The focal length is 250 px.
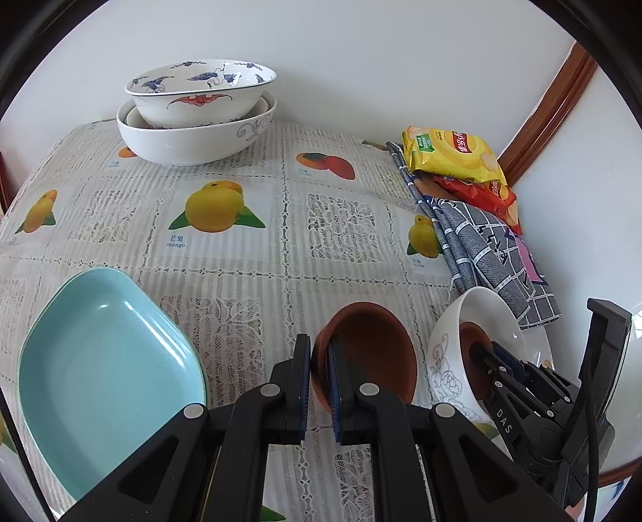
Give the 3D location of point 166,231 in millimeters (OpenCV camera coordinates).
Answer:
(-132, -42, 185)

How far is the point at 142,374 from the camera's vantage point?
121mm

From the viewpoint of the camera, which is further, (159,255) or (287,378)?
(159,255)

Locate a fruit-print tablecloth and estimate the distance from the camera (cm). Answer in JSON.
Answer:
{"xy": [248, 257], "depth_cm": 20.1}

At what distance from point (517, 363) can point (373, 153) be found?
1.216ft

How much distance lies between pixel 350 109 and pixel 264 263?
1.098 ft

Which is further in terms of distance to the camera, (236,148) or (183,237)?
(236,148)

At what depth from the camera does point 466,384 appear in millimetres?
133

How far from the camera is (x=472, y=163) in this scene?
30.7cm

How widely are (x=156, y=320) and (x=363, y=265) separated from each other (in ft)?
0.600

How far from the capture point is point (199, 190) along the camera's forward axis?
21.2cm

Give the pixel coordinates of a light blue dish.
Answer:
(108, 373)

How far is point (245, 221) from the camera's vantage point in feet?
0.710

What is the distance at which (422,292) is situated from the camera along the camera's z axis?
243 mm

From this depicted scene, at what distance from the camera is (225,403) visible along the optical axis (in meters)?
0.141

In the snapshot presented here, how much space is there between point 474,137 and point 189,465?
50.4 cm

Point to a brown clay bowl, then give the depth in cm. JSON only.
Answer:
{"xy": [373, 353], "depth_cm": 14.3}

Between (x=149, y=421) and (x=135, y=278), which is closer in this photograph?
(x=149, y=421)

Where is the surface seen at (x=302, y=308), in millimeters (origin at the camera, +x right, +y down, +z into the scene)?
(-12, 23, 193)

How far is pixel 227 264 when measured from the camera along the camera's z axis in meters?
0.192
